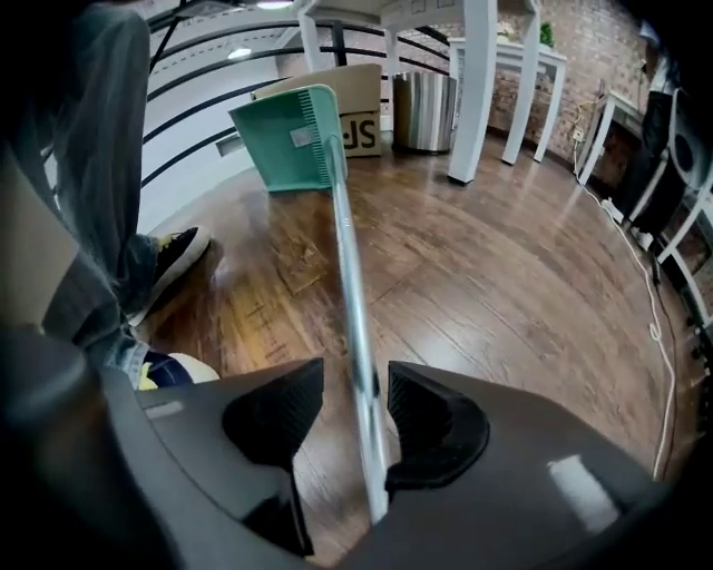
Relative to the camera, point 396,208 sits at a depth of 29.9 cm.
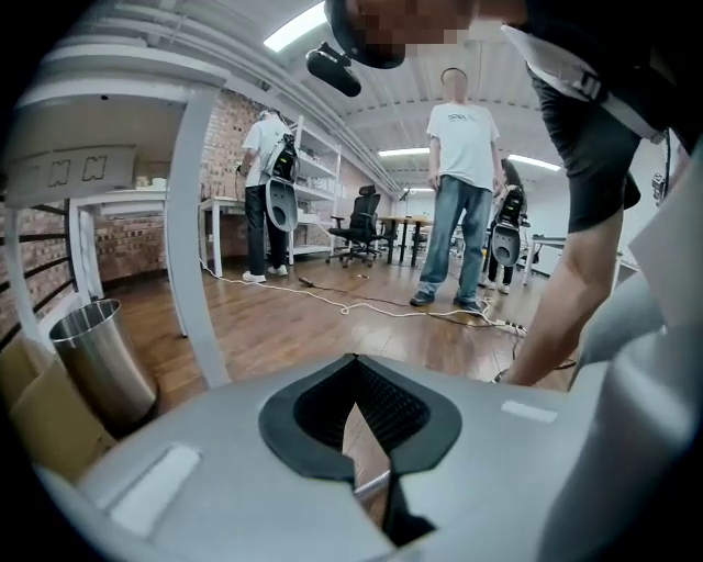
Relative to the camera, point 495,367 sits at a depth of 52.4 cm.
